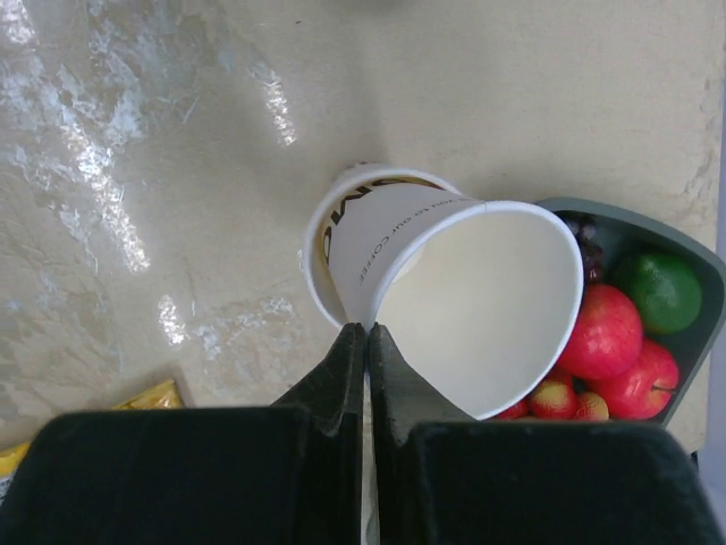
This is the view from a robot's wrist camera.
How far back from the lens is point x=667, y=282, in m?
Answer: Approx. 0.359 meters
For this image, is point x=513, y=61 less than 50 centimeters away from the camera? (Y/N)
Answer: Y
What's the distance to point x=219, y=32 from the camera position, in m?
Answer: Approx. 0.270 meters
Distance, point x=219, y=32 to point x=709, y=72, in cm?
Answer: Approx. 39.1 centimeters
